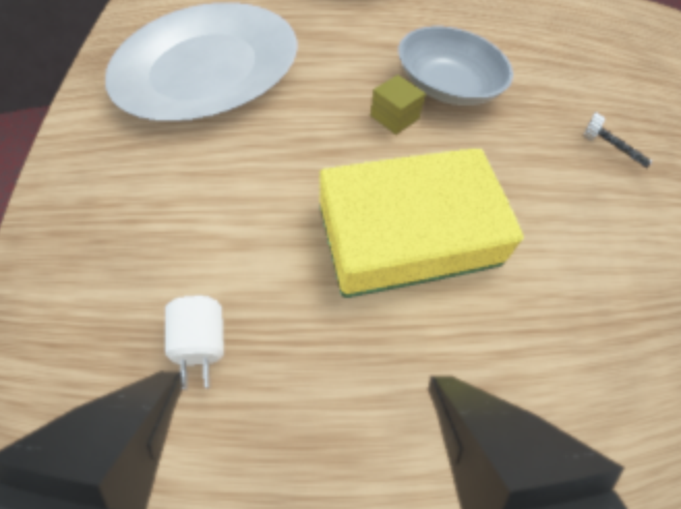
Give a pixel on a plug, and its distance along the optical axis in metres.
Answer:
(193, 334), 0.221 metres

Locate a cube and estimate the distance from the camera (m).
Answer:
(396, 104), 0.306 m

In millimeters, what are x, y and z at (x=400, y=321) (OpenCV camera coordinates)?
(35, 39, 259)

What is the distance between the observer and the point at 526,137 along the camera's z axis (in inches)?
13.24

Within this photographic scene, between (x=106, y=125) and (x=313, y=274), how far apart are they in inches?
8.67

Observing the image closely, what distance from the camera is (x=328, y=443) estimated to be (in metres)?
0.23

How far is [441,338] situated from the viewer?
25.5cm

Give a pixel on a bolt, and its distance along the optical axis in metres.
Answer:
(613, 141), 0.325 metres

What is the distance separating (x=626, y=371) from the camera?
247 mm

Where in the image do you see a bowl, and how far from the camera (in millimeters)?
[454,65], 369 millimeters

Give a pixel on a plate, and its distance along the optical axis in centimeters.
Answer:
[199,61], 36.0 centimeters

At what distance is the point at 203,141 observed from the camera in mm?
319

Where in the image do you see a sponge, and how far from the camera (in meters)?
(415,220), 0.249 meters

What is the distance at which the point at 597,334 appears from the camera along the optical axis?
10.19 inches

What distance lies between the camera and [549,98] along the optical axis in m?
0.36

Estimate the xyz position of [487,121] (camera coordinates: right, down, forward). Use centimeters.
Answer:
(12.1, -10.8, 34.2)

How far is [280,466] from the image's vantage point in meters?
0.22

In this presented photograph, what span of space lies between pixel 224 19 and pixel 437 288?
0.32 m
